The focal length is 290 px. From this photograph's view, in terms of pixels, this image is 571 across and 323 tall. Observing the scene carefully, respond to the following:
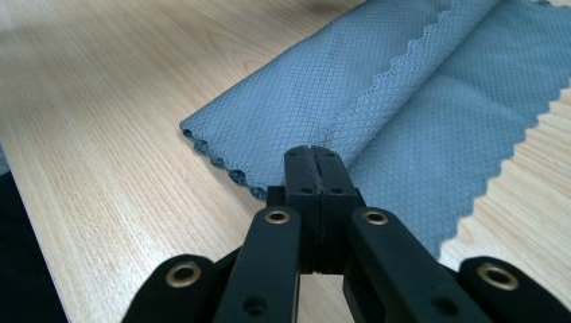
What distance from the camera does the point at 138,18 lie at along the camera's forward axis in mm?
225

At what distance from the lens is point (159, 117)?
6.47 inches

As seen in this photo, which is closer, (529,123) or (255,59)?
(529,123)

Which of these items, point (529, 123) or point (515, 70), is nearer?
point (529, 123)

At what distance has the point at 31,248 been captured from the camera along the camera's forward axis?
12.8 centimetres

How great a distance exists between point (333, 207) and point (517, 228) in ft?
0.32

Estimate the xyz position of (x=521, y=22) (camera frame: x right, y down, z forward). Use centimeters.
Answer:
(16.1, -9.5, 19.7)

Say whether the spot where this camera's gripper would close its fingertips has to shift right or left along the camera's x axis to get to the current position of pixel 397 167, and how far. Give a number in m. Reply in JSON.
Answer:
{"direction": "right", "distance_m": 0.042}

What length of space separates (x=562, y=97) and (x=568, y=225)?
80mm

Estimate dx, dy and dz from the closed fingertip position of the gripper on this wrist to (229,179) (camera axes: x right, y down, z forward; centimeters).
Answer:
(-3.4, 0.0, 2.3)

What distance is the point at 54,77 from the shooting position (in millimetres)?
190

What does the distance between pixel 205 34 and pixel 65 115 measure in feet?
0.34

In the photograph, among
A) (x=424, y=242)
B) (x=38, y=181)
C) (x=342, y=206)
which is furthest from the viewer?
(x=38, y=181)

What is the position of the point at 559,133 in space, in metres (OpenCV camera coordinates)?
(0.137, -0.014, 0.145)

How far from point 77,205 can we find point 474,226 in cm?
17.8

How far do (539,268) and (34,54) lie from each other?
1.028 ft

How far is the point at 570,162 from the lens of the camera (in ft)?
0.45

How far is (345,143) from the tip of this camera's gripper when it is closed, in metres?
0.03

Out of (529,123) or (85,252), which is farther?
(529,123)

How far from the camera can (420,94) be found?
165 millimetres

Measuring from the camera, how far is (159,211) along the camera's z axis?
132 millimetres

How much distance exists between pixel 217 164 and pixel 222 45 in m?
0.10

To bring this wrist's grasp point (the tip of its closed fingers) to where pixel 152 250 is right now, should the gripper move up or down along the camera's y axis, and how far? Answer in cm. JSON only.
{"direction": "down", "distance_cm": 2.9}

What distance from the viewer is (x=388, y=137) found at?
149mm

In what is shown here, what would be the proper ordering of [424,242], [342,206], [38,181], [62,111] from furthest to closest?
[62,111] → [38,181] → [424,242] → [342,206]

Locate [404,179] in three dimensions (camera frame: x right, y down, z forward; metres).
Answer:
(0.053, 0.008, 0.127)

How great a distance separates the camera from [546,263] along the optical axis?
0.371 feet
